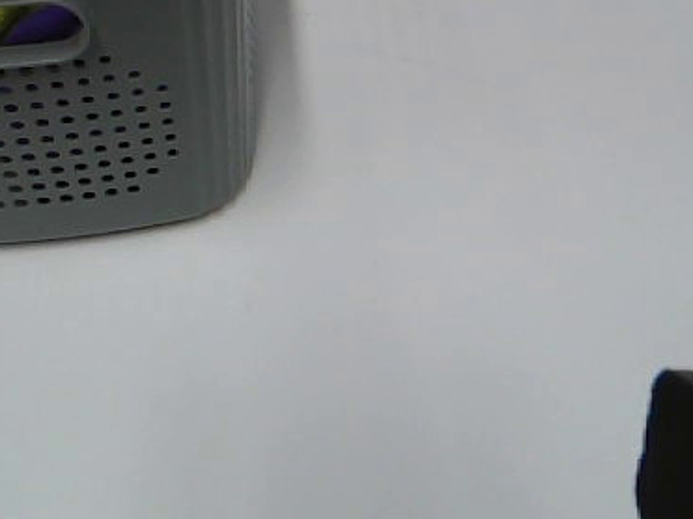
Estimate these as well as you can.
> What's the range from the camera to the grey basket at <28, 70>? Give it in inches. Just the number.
13.0
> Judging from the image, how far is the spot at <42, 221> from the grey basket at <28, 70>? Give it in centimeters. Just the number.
9.6
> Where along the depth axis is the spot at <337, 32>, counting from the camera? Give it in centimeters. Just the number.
51.8
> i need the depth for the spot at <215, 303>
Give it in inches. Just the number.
16.1
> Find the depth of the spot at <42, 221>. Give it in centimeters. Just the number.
40.7
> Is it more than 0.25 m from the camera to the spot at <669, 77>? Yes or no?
yes
